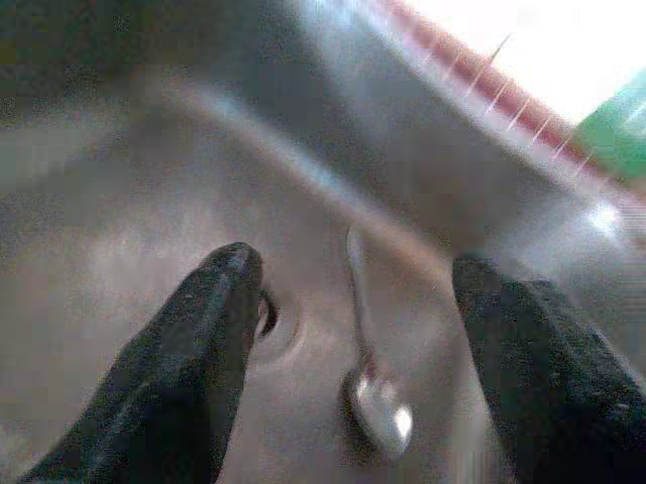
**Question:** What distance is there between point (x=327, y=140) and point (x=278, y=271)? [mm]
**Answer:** Approx. 113 millimetres.

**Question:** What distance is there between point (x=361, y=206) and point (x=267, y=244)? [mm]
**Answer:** Approx. 88 millimetres.

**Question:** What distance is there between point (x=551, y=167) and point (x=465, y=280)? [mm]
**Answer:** Approx. 216 millimetres.

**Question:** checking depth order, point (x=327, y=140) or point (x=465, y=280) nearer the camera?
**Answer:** Point (x=465, y=280).

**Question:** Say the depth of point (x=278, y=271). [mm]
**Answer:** Approx. 313 millimetres.

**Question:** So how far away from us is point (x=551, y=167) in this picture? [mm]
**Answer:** Approx. 268 millimetres.

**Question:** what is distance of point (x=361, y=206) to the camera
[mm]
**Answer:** Approx. 350 millimetres.

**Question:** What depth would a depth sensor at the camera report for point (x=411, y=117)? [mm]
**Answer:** Approx. 290 millimetres.

